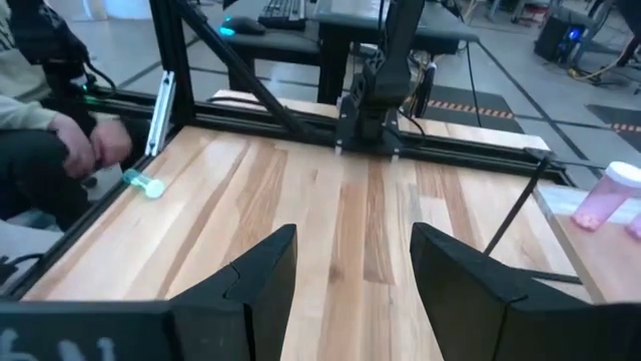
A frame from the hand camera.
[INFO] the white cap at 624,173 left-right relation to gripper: right
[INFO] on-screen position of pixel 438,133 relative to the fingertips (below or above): above
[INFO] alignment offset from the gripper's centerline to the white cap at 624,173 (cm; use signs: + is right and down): (23.4, 3.1)
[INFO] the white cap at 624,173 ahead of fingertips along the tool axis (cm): 15.2
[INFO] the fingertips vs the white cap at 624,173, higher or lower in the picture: lower
